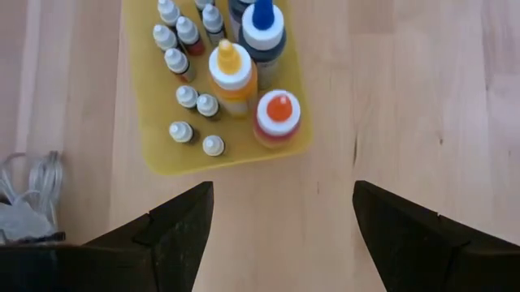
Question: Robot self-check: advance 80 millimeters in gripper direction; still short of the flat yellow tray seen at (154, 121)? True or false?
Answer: True

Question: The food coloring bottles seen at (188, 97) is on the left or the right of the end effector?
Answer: Relative to the gripper, the food coloring bottles seen at (188, 97) is on the left.

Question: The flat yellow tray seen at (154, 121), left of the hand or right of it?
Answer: In this image, the flat yellow tray seen at (154, 121) sits on the gripper's left.

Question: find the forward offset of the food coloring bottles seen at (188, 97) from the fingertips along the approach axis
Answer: In the gripper's forward direction, the gap from the tips to the food coloring bottles seen at (188, 97) measures 12.7 centimeters.

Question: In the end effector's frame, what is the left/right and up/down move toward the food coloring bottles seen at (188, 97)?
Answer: To center the food coloring bottles seen at (188, 97) on the tool axis, the gripper moves 7.3 centimeters to the left and 2.0 centimeters up.

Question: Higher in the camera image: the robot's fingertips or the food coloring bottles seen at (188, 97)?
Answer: The food coloring bottles seen at (188, 97) is higher in the camera image.

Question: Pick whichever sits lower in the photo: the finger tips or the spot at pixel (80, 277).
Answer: In the photo, the spot at pixel (80, 277) appears lower than the finger tips.

